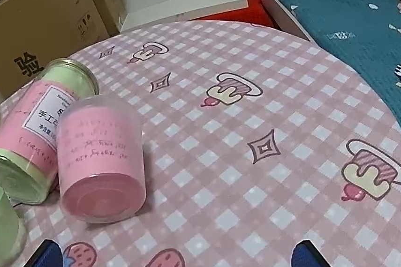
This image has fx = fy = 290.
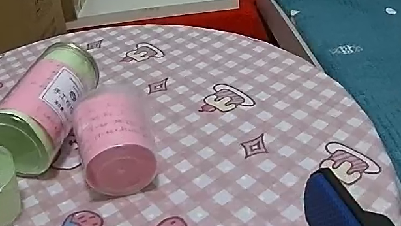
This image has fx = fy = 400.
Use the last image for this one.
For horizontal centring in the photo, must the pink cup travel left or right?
right
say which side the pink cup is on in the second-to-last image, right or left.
left
